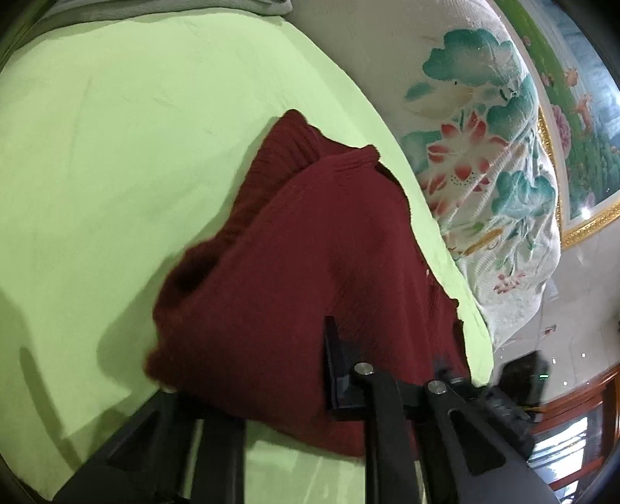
1. I want to know how far the spot at x=380, y=142 is from the camera. Measure in cm. Roughly is fine. Number only.
33
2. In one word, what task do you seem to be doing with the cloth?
Folding
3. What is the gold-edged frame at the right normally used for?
Displaying a picture
4. The lime-green bedsheet near x=115, y=154 nearer to the lens than the floral pillow near x=484, y=135?
Yes
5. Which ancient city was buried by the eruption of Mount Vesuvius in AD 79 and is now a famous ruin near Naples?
Pompeii
6. How much more distant than the spot at x=111, y=197 is the spot at x=403, y=123? Measure in cm. Roughly is fine. Number only.
28
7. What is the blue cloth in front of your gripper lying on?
The cloth is dark red, not blue, and it is lying on a light green surface.
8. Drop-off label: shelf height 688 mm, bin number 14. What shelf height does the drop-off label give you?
688 mm
